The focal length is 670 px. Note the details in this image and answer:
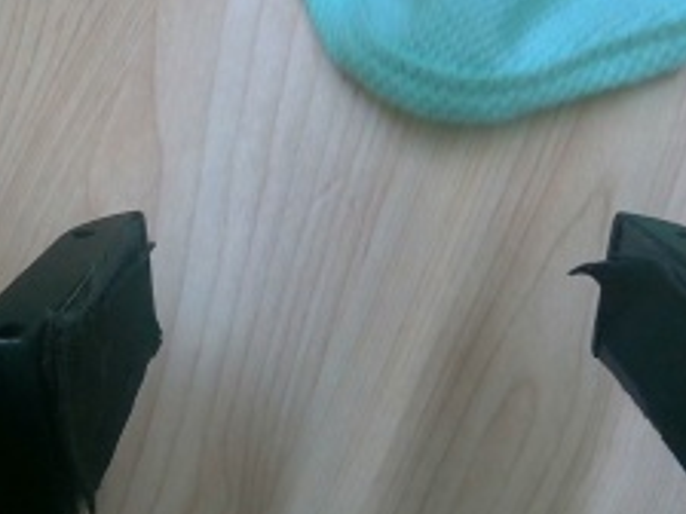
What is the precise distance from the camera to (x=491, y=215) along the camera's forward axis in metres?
0.164

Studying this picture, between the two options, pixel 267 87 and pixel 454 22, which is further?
pixel 267 87

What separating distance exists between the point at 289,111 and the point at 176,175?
0.036m

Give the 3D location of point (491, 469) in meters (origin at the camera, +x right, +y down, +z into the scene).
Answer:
(0.035, 0.050, 0.156)

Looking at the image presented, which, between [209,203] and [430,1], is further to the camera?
[209,203]

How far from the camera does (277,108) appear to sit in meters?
0.180

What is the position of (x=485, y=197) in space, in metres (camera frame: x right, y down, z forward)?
(0.035, -0.015, 0.165)

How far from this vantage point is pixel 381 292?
0.549 ft

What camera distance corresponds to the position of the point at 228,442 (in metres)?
0.171

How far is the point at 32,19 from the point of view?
0.203m

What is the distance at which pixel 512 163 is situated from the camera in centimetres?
16.4

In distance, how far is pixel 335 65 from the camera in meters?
0.178

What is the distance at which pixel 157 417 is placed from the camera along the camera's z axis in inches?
6.93

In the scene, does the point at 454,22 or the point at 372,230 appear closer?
the point at 454,22

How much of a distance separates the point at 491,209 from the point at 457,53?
38mm

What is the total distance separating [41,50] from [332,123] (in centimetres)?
9.6

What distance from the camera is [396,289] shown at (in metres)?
0.167

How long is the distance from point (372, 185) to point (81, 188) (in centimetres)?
8.6

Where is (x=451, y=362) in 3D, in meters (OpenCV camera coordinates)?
(0.026, 0.026, 0.162)

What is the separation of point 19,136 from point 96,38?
38 mm
